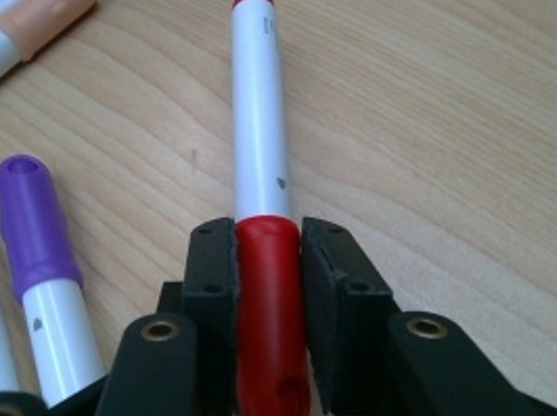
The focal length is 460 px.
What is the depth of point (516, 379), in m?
0.109
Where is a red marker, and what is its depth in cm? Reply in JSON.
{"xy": [271, 358], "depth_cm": 8.3}
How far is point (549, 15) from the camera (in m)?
0.168
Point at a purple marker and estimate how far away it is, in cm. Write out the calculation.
Location: (47, 274)
Endpoints: (14, 286), (78, 268)
Apparent size = sqrt((78 - 14)^2 + (286 - 268)^2) = 66 px
Actual size: about 1.7 cm
Depth = focal length * actual size / apparent size = 460 * 1.7 / 66 = 11.8 cm
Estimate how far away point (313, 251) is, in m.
0.085
